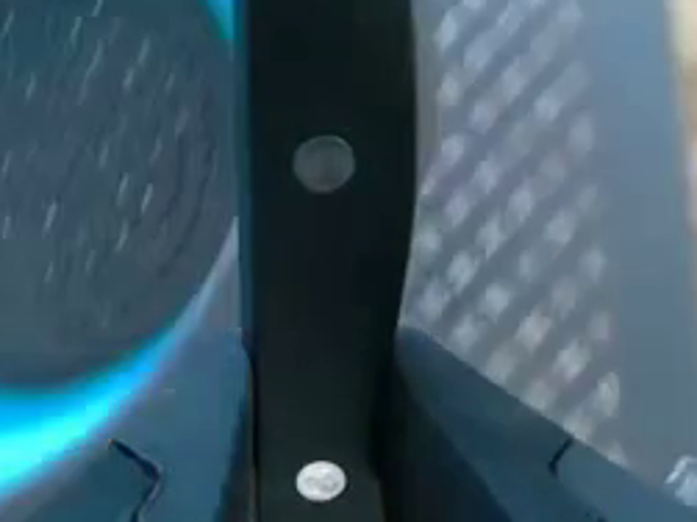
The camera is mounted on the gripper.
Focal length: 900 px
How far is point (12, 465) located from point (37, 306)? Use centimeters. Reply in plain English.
Point (12, 465) and point (37, 306) are 7.4 cm apart.
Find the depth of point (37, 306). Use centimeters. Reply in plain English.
Point (37, 306) has a depth from the camera of 24.7 cm.
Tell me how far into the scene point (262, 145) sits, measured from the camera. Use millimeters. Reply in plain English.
From the viewpoint of this photo, point (262, 145) is 83 mm away.
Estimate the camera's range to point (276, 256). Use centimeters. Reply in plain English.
Measured from the camera, point (276, 256) is 8.7 cm away.
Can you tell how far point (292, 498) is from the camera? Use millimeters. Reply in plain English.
The distance from the camera to point (292, 498) is 100 mm.
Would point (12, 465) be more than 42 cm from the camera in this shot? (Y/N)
N.
